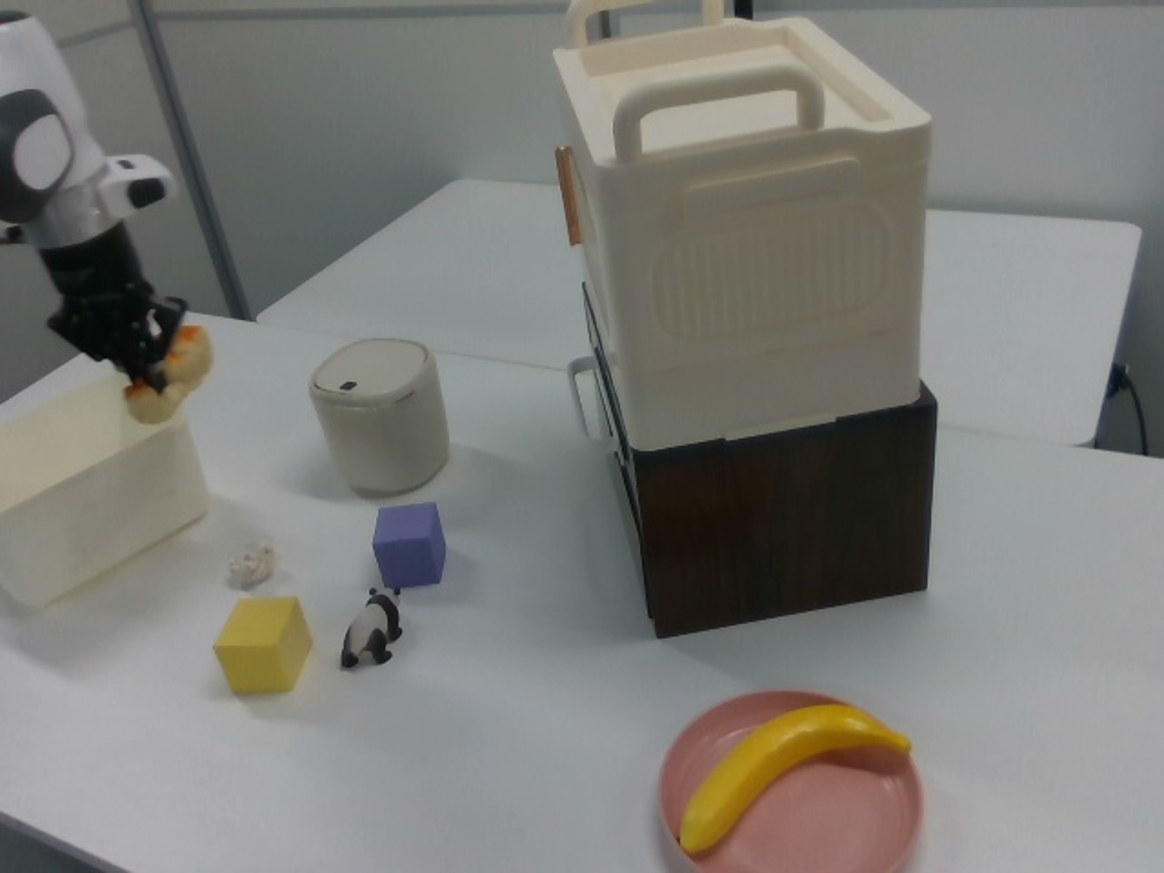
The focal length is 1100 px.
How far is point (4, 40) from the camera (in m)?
0.819
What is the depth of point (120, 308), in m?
0.986
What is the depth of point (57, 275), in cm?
94.6
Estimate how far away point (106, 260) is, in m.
0.945
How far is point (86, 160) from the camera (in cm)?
90.1
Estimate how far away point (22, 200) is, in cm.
81.0
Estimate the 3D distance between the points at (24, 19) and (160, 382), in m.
0.342
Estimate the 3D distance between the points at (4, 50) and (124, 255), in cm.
19.4
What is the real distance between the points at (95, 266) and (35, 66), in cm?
17.0
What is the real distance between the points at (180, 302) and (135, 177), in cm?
12.1
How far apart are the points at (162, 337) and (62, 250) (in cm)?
11.3
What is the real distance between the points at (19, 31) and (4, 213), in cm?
14.3
